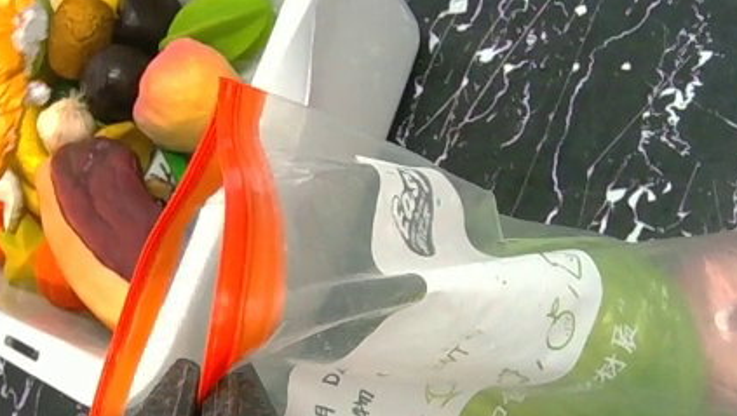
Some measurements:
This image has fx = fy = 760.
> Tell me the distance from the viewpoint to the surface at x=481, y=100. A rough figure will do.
477 millimeters
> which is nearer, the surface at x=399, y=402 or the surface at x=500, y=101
The surface at x=399, y=402
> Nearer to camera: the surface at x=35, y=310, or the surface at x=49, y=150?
The surface at x=35, y=310
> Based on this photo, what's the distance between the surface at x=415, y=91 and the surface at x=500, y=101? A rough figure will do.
59 millimeters
